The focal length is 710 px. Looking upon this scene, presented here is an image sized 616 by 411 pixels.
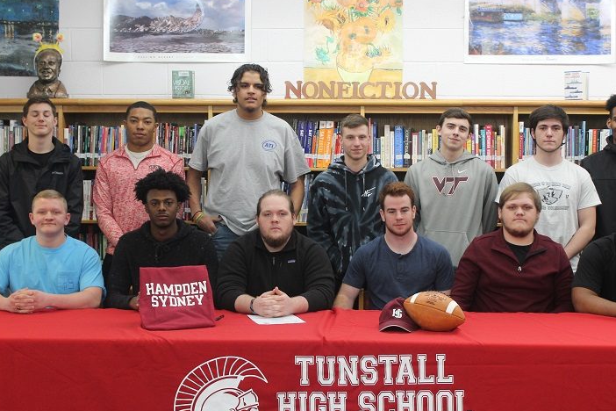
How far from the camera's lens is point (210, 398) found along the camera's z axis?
95.5 inches

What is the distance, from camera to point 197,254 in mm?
3462

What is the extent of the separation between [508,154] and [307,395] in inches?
129

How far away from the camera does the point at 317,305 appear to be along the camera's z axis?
307 cm

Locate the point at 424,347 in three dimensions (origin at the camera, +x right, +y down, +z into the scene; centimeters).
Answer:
(39, 48, 241)

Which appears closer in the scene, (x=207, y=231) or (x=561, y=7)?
(x=207, y=231)

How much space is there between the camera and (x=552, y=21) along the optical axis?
17.5ft

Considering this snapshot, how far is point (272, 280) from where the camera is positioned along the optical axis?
3.29 meters

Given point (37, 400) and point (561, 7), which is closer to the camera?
point (37, 400)

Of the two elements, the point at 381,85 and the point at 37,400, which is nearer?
the point at 37,400

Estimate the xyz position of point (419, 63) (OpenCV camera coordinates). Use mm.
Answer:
(848, -1073, 5389)

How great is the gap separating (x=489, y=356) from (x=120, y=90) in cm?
396

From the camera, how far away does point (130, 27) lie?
17.9 ft

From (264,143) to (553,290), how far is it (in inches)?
71.1

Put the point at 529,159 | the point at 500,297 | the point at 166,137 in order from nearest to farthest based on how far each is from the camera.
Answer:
1. the point at 500,297
2. the point at 529,159
3. the point at 166,137

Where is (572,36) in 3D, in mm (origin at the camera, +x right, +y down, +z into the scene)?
(1999, -1277, 5329)

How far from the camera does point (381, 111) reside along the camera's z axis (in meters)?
5.13

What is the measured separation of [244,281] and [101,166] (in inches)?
59.3

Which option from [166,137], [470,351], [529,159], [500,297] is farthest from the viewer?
[166,137]

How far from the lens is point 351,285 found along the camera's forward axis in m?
3.46

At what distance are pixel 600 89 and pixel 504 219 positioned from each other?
2.63 metres

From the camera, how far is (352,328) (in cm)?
264

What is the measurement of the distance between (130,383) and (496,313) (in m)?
1.49
